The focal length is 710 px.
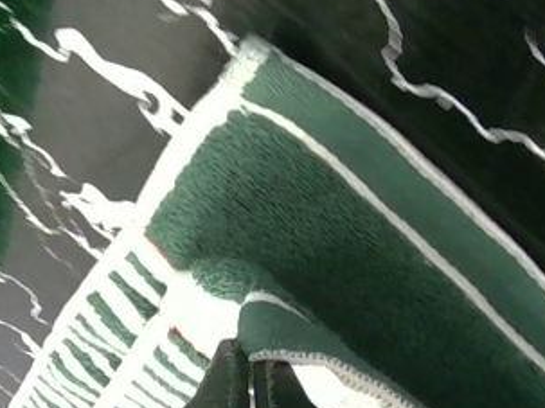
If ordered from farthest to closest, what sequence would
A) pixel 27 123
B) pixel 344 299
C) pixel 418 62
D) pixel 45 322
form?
pixel 45 322 > pixel 27 123 > pixel 344 299 > pixel 418 62

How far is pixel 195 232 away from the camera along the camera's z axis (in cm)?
18.2

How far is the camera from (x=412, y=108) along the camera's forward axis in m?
0.147

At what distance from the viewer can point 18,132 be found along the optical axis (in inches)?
8.86

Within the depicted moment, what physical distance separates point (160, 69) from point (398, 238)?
0.237ft

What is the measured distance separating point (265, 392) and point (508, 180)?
2.76 inches

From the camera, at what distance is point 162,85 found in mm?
181

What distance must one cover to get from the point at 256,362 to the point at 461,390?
0.065 m

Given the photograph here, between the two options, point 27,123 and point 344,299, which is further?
point 27,123

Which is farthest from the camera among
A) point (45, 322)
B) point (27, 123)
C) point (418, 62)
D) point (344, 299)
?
point (45, 322)

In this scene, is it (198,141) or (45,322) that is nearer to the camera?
(198,141)

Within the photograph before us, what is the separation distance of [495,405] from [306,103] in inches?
3.29

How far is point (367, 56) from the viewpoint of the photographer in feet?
0.480

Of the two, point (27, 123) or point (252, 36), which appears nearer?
point (252, 36)

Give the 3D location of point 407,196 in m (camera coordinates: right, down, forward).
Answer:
(0.029, -0.001, 0.155)

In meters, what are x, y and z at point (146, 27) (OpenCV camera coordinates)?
(-0.030, -0.042, 0.173)

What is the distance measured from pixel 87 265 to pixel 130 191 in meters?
0.050

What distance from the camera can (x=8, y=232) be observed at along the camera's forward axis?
0.266 metres

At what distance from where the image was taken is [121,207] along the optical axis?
0.718 feet

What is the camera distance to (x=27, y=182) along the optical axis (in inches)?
9.38

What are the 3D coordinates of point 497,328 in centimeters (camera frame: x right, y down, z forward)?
(5.1, 2.8, 15.8)

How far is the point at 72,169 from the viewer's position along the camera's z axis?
0.221 meters

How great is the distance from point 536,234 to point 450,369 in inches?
1.56
